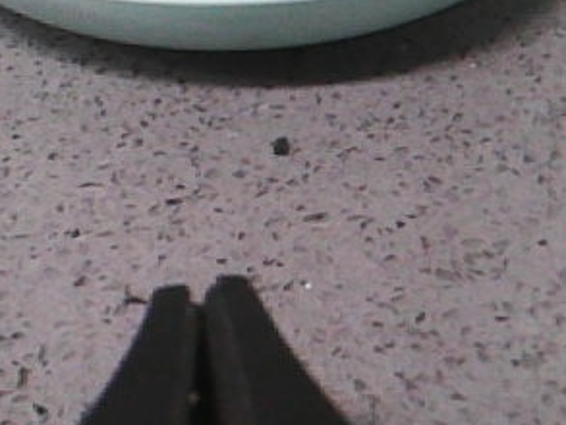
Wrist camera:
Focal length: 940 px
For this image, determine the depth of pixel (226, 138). 205 mm
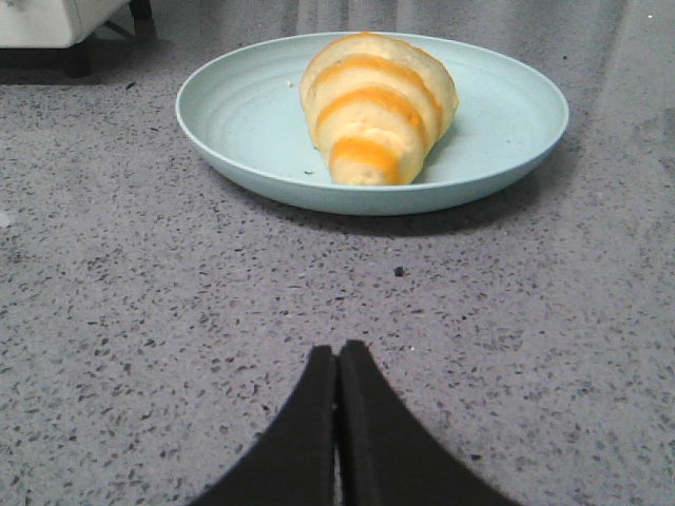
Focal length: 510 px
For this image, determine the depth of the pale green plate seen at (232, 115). 300 mm
